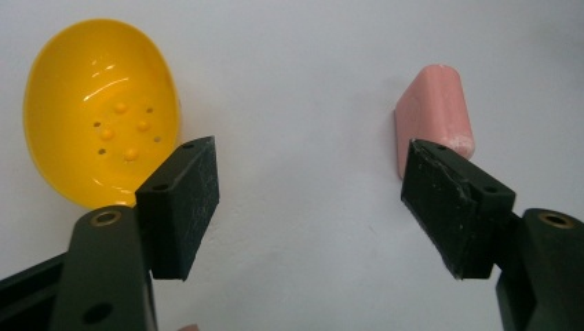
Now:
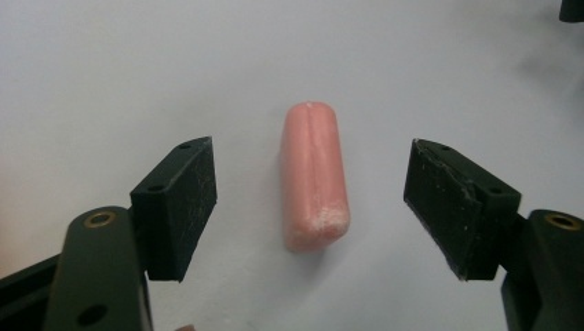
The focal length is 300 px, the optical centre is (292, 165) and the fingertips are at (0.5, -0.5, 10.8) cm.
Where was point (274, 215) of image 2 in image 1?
[388, 154]
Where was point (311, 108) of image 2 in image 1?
[442, 69]
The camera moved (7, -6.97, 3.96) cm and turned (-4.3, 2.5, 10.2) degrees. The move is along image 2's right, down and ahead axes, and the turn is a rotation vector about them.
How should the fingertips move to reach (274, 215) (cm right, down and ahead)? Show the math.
Match in image 1: (388, 154)
Lens distortion: small
With the camera's turn undone = (388, 154) rotated by (4.3, -2.5, -10.2) degrees = (369, 116)
Parallax in y = 116 - 215 = -99 px
Pixels from centre = 116 - 165 = -49 px
Depth = (focal length * move down - pixels from centre * move ahead) / parallax = (300 * (-6.97) - (-49) * 3.96) / (-99) = (-2091 - (-194.04)) / (-99) = -1896.96 / (-99) = 19.2 cm
Right of the camera = (x - centre x) * depth / focal length = (274 - 292) * 19.2 / 300 = -1.2 cm
Down from the camera = (y - centre y) * depth / focal length = (215 - 165) * 19.2 / 300 = 3.2 cm
Offset = (right, down, depth) - fingertips = (-1.2, 3.2, 19.2) - (0.5, -0.5, 10.8) = (-1.7, 3.7, 8.4) cm
If I closed now, would that point be between the fingertips? no
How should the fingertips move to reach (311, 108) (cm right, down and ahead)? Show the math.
Match in image 1: (442, 69)
Lens distortion: small
With the camera's turn undone = (442, 69) rotated by (4.3, -2.5, -10.2) degrees = (409, 21)
Parallax in x = 409 - 311 = 98 px
Pixels from centre = 409 - 292 = 117 px
Depth = (focal length * move right - pixels from centre * move ahead) / parallax = (300 * 7 - 117 * 3.96) / 98 = (2100 - 463.32) / 98 = 1636.68 / 98 = 16.7 cm
Right of the camera = (x - centre x) * depth / focal length = (311 - 292) * 16.7 / 300 = 1.1 cm
Down from the camera = (y - centre y) * depth / focal length = (108 - 165) * 16.7 / 300 = -3.2 cm
Offset = (right, down, depth) - fingertips = (1.1, -3.2, 16.7) - (0.5, -0.5, 10.8) = (0.6, -2.7, 5.9) cm
If I closed now, would that point be between the fingertips? no
